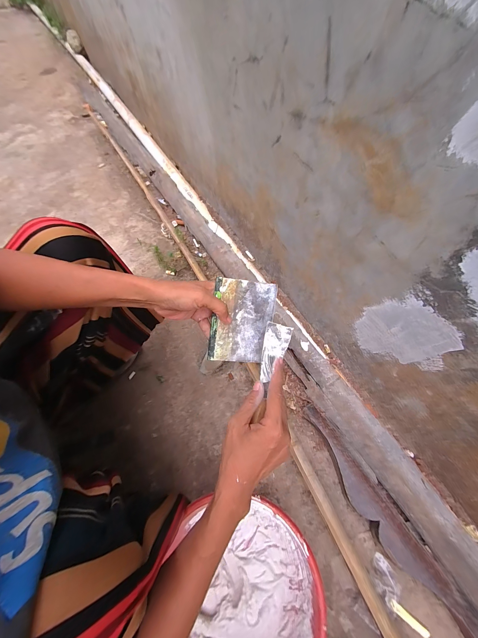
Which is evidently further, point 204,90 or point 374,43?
point 204,90

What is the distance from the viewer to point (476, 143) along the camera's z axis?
8.32 inches

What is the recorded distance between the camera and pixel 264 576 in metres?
0.43

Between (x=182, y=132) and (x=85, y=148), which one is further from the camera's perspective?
(x=85, y=148)

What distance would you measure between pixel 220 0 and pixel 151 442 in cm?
80.4

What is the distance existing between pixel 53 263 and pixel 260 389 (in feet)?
0.98

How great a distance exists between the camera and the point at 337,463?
48.9cm

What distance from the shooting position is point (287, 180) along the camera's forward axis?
17.10 inches

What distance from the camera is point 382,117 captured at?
0.866ft

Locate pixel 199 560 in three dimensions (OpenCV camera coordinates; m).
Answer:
(-0.041, 0.251, 0.259)

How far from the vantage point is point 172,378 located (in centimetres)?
62.5

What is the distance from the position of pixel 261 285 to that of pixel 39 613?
1.113ft

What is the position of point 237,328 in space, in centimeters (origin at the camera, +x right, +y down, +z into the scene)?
(-0.2, 1.4, 35.6)

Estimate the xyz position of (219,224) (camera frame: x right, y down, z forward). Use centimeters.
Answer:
(-6.2, -29.5, 78.0)

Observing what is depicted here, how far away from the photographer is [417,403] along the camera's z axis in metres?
0.41

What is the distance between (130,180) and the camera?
3.266ft

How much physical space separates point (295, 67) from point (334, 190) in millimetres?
159

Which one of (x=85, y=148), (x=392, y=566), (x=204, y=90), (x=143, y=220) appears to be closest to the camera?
(x=392, y=566)

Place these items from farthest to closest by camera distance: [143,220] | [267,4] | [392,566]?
[143,220] → [392,566] → [267,4]

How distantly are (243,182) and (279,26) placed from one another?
26.1 cm

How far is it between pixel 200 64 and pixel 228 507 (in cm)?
76.2

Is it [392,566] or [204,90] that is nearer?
[392,566]

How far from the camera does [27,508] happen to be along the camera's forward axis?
0.646 ft
